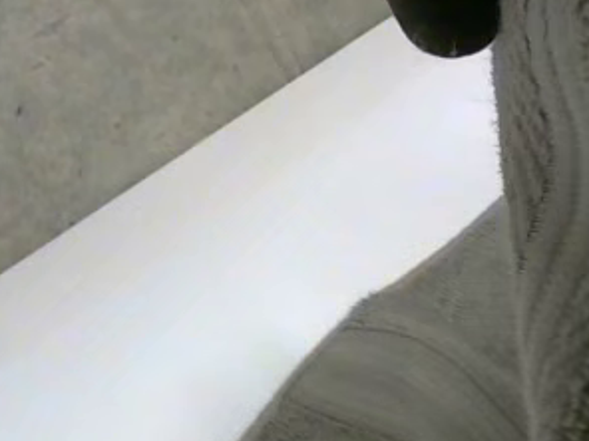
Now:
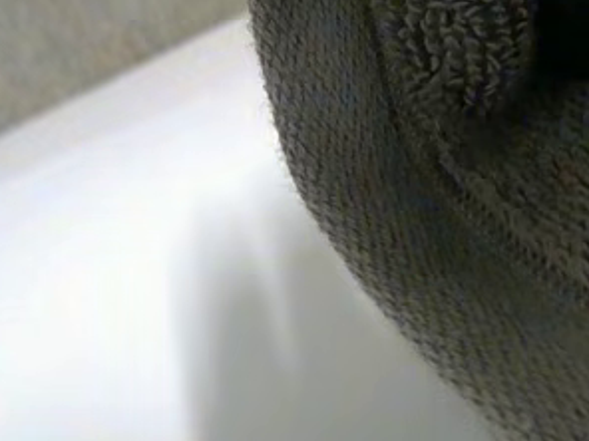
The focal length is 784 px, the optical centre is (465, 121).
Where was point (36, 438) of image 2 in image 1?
out of view
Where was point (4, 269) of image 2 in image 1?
out of view
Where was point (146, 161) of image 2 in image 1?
out of view
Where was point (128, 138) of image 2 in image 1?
out of view
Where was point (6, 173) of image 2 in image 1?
out of view
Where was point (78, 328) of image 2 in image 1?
out of view
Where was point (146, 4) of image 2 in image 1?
out of view
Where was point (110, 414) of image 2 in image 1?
out of view
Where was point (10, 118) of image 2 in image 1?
out of view
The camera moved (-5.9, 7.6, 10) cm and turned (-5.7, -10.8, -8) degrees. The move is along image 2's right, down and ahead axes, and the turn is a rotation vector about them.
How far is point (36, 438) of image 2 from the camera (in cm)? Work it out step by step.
Match in image 1: out of view, so can't triangulate
Depth by eye ≈ 23.2 cm
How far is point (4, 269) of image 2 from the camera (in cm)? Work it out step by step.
Match in image 1: out of view, so can't triangulate
Depth by eye ≈ 33.8 cm
